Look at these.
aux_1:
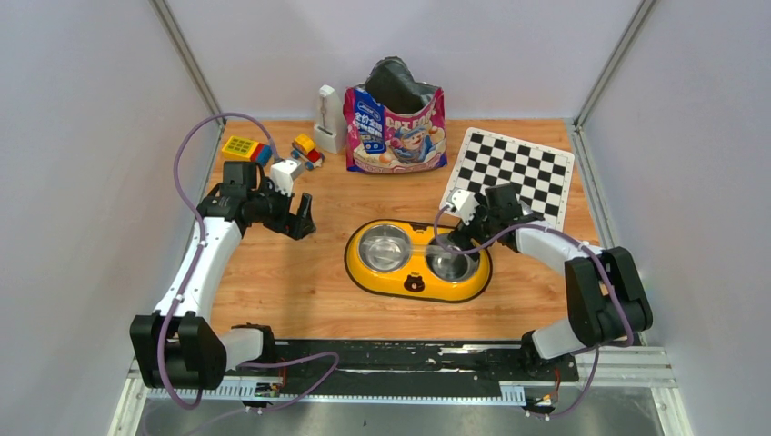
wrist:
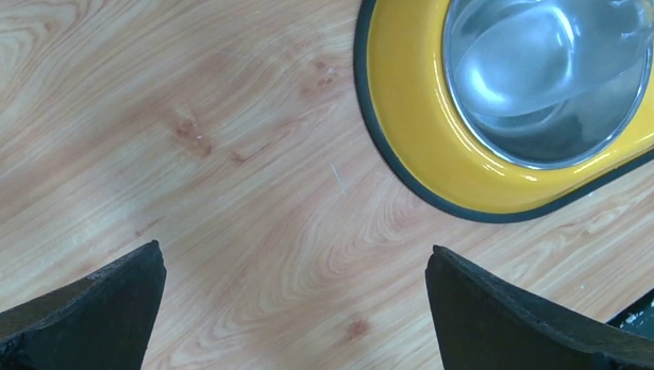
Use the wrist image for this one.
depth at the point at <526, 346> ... 9 cm
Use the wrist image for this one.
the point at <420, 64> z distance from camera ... 27 cm
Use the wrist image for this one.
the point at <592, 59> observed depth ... 29 cm
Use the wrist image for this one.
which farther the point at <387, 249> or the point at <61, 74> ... the point at <387, 249>
